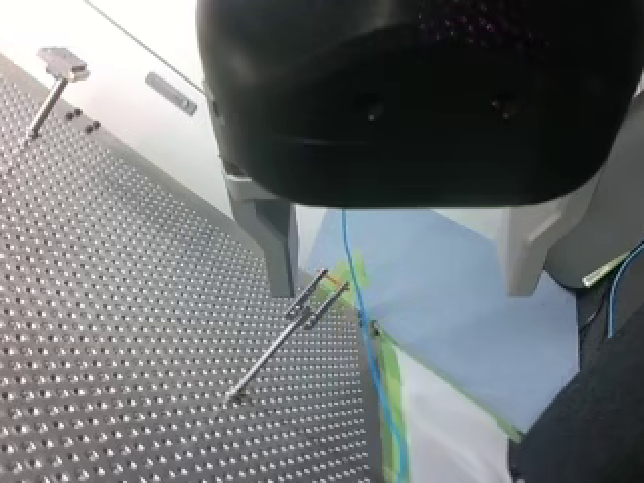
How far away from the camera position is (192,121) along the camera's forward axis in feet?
4.451

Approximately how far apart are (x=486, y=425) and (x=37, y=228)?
75.9cm

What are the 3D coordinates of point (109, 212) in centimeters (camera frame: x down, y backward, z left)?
(-3.5, -74.8, 25.3)

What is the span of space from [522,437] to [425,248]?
452 millimetres

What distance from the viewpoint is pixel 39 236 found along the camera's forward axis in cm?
62.1

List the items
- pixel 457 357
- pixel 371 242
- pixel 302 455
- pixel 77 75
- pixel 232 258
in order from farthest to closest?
pixel 371 242
pixel 457 357
pixel 232 258
pixel 77 75
pixel 302 455

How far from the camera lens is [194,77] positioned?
135.7 cm

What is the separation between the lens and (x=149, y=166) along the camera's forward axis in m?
0.931

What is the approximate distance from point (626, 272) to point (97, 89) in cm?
124.3

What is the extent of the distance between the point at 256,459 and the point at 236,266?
0.344 m

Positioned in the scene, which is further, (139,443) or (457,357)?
(457,357)

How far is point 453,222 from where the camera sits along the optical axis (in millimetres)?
1448

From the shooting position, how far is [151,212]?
0.821 metres

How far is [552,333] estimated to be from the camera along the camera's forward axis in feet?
4.395

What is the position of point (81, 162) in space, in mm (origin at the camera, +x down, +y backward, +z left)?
(-101, -800, 305)

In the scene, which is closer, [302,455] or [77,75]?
[302,455]

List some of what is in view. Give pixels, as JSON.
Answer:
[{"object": "clip-topped post", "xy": [294, 329]}, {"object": "blue cable", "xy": [375, 373]}]

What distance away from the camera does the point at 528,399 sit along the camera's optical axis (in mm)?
1191
